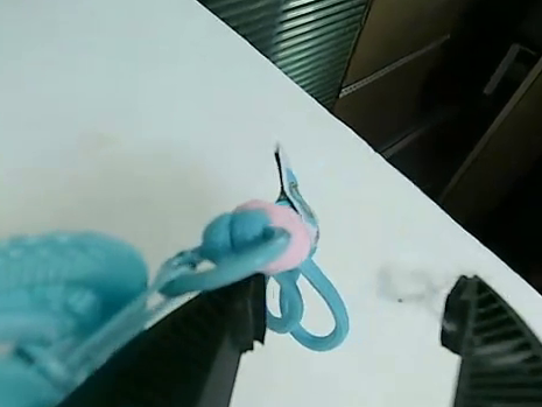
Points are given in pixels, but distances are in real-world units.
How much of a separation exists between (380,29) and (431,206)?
3.312 feet

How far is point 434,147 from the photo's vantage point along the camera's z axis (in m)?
1.747

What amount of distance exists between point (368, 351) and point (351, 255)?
6.6 cm

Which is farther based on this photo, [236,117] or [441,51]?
[441,51]

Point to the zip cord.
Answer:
[301,316]

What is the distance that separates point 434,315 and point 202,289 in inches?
9.77

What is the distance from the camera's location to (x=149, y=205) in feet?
1.109

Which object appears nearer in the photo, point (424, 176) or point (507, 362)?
point (507, 362)

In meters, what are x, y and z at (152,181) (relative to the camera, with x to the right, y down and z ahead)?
(-0.078, -0.015, 0.350)

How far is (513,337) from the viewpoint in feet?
0.334

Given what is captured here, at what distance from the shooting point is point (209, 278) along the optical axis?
126mm

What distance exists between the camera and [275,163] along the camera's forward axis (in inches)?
15.13

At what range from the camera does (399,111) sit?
1.696 m

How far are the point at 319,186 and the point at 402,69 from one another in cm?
125.3

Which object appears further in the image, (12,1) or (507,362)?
(12,1)

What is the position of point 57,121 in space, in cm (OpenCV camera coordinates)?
(-14.3, -5.5, 36.2)

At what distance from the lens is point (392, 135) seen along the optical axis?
1.765 m

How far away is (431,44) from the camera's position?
154.3 centimetres
